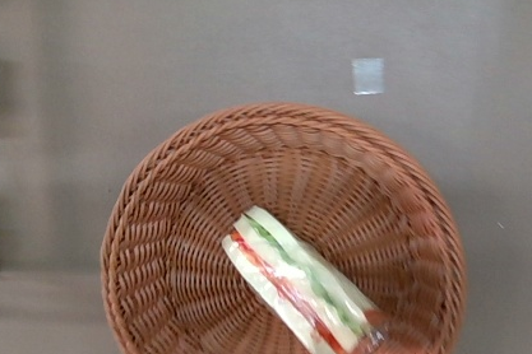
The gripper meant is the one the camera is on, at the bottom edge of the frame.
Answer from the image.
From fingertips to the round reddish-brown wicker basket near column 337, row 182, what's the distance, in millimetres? 269
